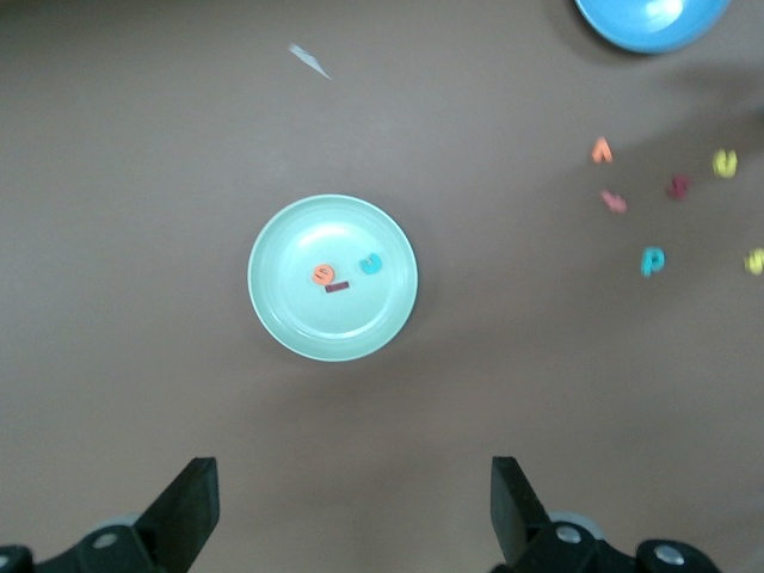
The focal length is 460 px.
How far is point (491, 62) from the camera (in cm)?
53.8
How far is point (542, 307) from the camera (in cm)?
58.7
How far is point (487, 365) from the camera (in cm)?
59.5
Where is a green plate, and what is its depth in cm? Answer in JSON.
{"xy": [332, 263], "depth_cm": 55.6}
